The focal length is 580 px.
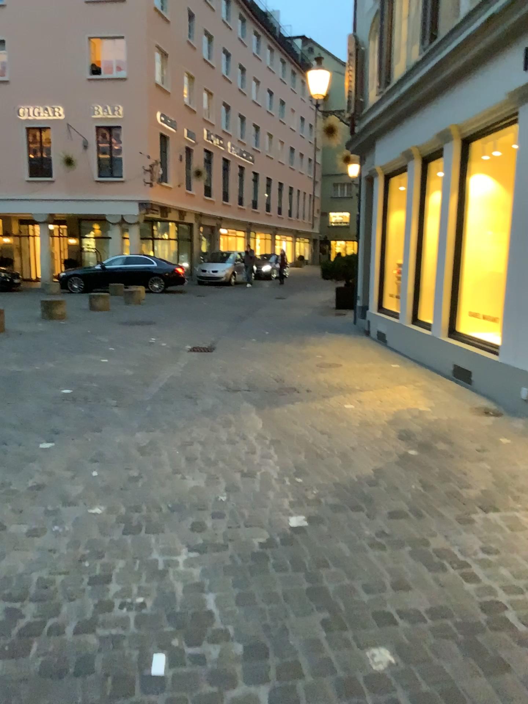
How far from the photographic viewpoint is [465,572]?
2.43 m

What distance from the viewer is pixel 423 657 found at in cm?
191

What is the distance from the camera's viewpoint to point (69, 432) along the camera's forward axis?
14.2 ft

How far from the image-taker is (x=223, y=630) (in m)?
2.06

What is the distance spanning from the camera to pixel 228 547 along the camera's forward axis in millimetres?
2637

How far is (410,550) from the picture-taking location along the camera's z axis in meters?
2.60

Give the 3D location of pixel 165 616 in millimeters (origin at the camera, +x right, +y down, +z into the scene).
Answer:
(-360, 999, 2137)

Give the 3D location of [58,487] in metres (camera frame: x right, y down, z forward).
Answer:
(-1.18, 0.82, 3.34)

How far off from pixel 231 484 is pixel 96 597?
3.99 feet

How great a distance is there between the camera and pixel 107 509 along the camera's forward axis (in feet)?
10.0

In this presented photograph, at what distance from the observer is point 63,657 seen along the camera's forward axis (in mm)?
1906

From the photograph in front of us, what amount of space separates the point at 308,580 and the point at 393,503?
89 centimetres

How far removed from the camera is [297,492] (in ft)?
10.7

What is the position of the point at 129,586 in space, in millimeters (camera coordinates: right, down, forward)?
(-536, 969, 2332)

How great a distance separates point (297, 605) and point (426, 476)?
1540 millimetres
